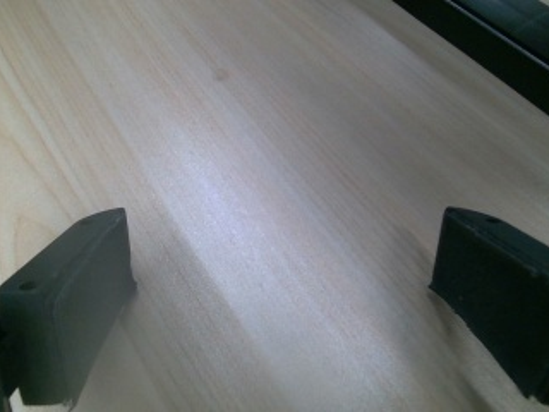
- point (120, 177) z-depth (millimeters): 114
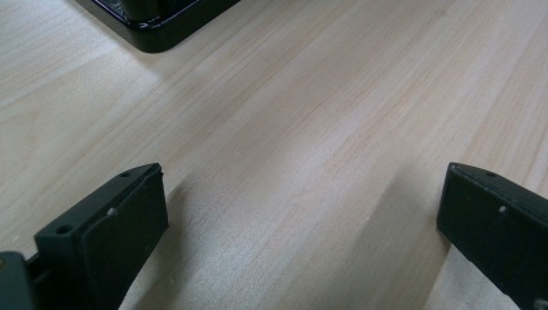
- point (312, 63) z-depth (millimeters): 131
